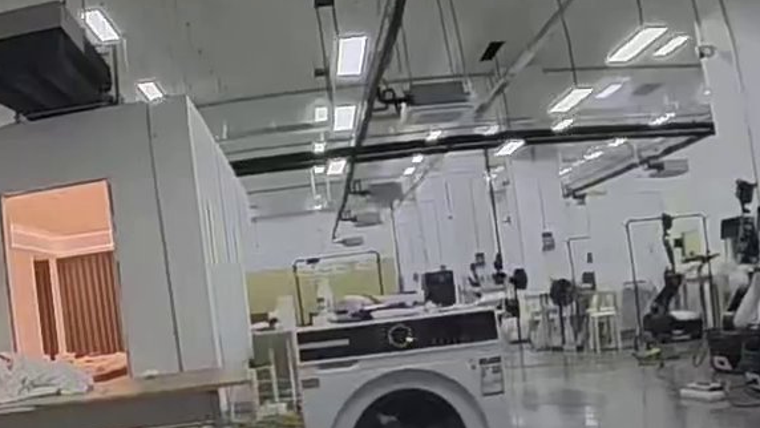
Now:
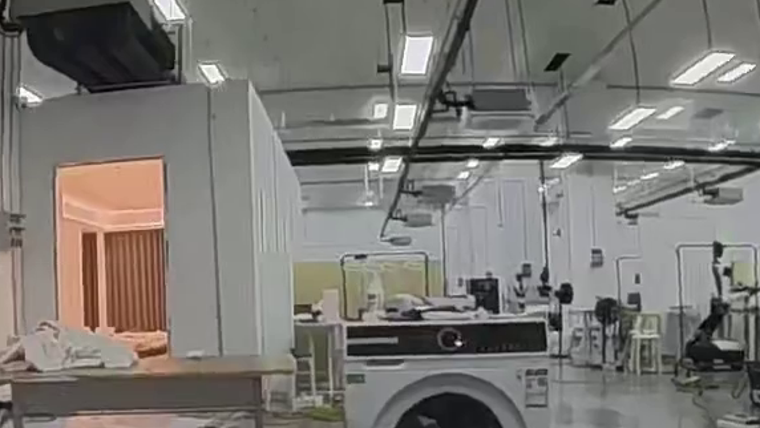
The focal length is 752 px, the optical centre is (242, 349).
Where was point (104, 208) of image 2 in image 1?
[53, 234]
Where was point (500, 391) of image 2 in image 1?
[455, 382]
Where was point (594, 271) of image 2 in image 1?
[546, 254]
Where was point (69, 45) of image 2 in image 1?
[5, 75]
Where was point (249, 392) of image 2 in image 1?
[207, 406]
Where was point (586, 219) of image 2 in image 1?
[534, 204]
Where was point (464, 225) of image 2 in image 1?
[414, 220]
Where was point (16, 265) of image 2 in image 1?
out of view
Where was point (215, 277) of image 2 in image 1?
[169, 294]
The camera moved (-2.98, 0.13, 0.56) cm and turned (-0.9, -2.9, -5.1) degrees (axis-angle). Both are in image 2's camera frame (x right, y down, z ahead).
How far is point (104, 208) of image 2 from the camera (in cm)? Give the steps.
Same point in image 1: (53, 234)
Lens distortion: small
Without the rotation = (53, 234) rotated by (0.9, 2.9, 5.1) degrees = (104, 209)
Parallax in y = 209 - 208 = 1 px, too small to triangulate
Depth ≈ 766.0 cm
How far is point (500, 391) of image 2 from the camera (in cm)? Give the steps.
Same point in image 1: (455, 382)
Lens distortion: too large to triangulate
Depth ≈ 202.9 cm
